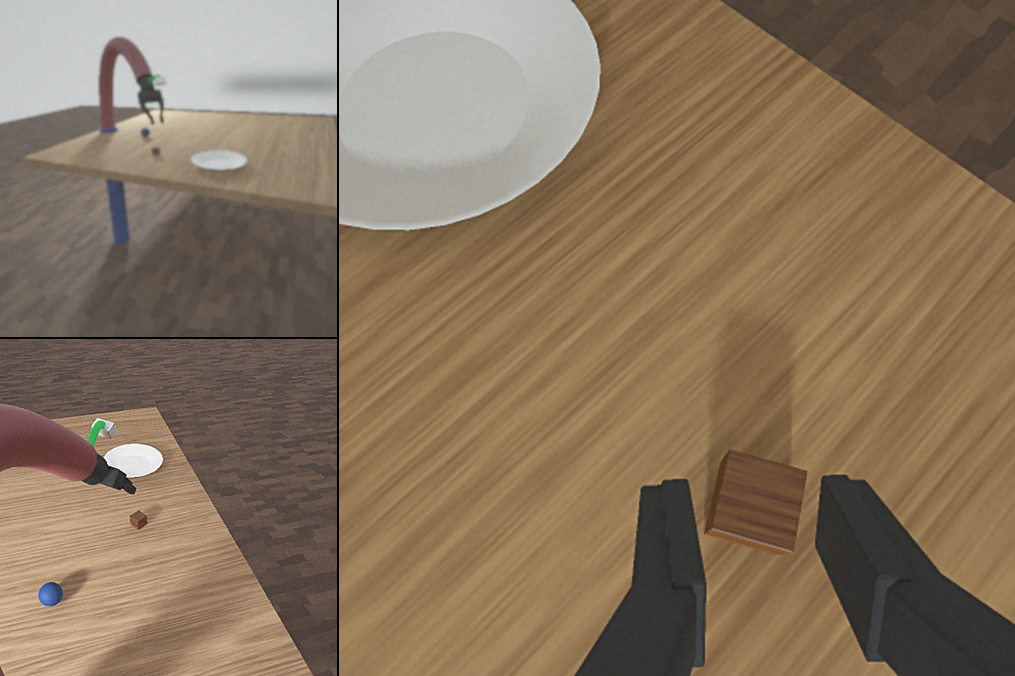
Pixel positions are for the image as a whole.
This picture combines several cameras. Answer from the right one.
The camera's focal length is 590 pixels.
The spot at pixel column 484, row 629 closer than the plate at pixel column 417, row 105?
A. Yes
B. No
A. Yes

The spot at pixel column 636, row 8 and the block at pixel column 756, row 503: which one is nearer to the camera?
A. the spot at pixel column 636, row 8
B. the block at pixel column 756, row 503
B. the block at pixel column 756, row 503

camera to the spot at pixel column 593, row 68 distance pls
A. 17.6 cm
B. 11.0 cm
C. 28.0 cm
C. 28.0 cm

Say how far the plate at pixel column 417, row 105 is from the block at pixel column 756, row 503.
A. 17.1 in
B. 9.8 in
B. 9.8 in

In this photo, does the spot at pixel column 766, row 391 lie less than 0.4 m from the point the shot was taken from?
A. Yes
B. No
A. Yes

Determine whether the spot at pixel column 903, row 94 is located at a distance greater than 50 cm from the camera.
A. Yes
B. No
A. Yes

